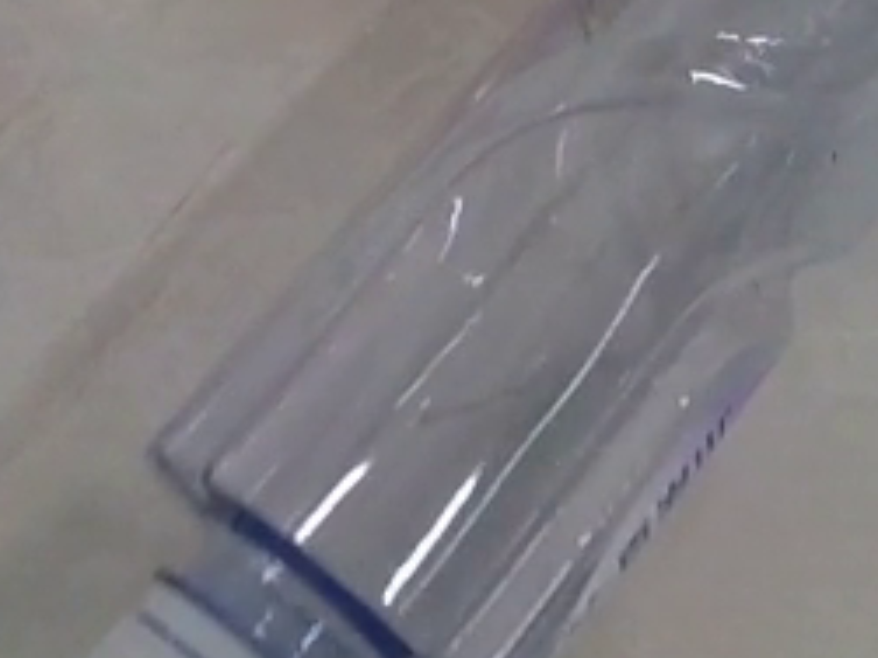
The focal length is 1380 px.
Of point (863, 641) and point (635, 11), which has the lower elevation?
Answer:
Point (863, 641).
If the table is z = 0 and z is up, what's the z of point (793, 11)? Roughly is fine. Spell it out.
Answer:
Forty-nine millimetres.
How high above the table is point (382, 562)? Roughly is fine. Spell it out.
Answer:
Forty-nine millimetres.
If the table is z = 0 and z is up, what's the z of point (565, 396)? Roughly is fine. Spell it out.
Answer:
Fifty-three millimetres.
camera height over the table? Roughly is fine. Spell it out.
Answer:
One hundred ninety-eight millimetres.
